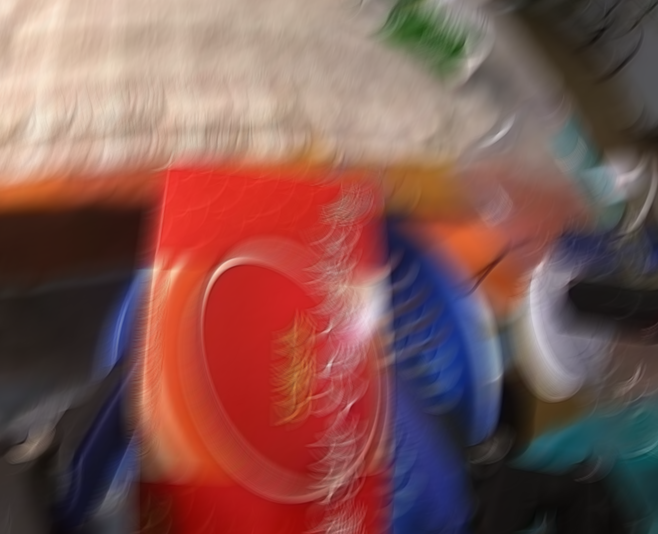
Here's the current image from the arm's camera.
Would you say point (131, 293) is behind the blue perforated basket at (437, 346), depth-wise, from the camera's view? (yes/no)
No.
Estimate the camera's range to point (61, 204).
141 mm from the camera.
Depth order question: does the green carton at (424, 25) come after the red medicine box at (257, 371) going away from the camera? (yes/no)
Yes.
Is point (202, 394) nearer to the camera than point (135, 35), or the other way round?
Point (202, 394) sits closer.
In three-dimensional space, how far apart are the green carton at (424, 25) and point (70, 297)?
Straight line: 451 mm.
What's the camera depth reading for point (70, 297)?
Close to 383 mm.
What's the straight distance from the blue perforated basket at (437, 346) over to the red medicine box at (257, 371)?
roughly 230 mm
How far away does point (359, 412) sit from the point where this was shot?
107 mm from the camera.
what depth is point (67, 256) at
200 mm.
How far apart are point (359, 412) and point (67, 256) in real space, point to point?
approx 195 mm
